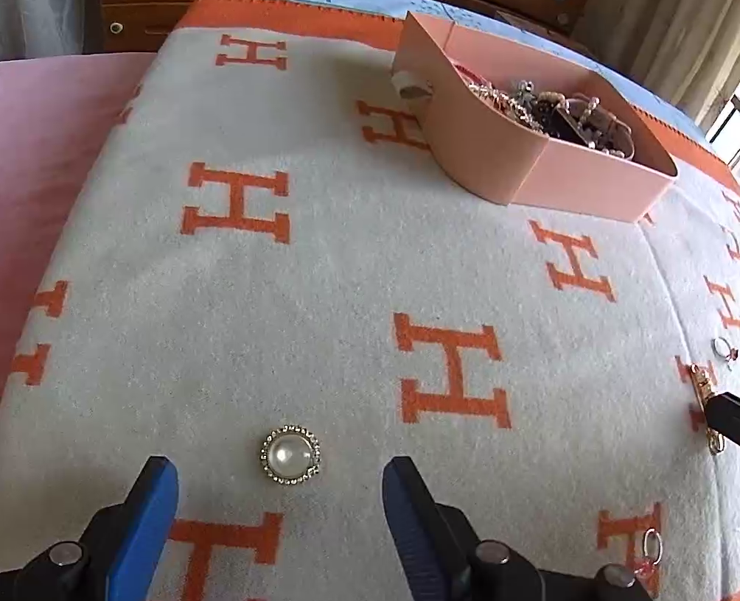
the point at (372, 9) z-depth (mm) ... 361
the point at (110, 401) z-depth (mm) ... 129
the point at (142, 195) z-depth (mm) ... 178
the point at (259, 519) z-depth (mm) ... 124
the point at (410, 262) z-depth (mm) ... 194
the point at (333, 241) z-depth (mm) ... 189
